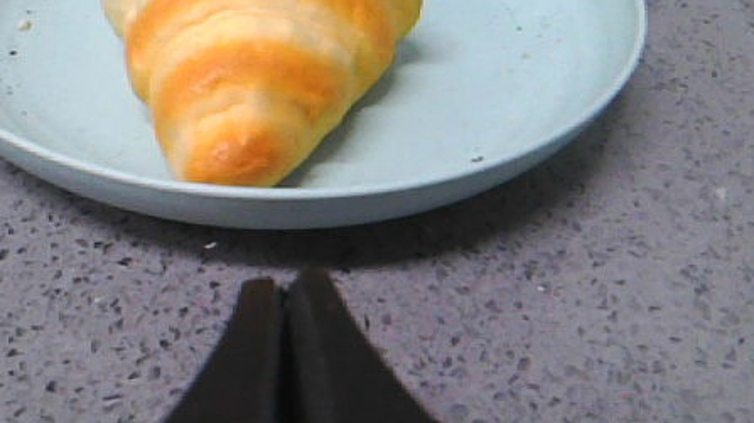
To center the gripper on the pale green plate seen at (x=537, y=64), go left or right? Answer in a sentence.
I'd say right.
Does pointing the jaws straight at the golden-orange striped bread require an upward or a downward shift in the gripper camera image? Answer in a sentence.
It's up.
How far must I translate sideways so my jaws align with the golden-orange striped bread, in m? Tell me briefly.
0.008 m left, roughly.
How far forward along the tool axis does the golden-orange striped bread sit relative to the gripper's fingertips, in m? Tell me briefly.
0.092 m forward.
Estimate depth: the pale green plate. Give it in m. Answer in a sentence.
It's about 0.239 m away.
